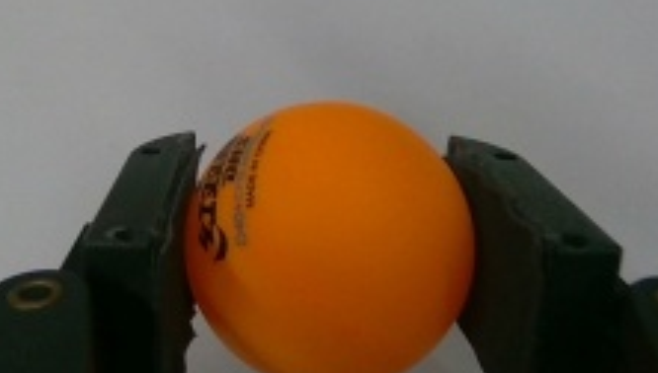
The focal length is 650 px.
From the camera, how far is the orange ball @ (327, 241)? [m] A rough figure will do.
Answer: 0.06 m
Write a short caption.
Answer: Orange ball between dark gripper jaws
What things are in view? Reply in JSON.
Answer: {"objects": ["orange ball with dark printing", "left gripper jaw", "right gripper jaw", "plain grey background"]}
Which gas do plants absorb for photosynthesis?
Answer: Carbon dioxide
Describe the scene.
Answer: A smooth orange ball with dark printed lettering on its left side sits between two dark gripper jaws. The background is a plain grey surface with nothing else on it.
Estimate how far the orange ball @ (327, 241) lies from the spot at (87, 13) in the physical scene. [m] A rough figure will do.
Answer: 0.13 m
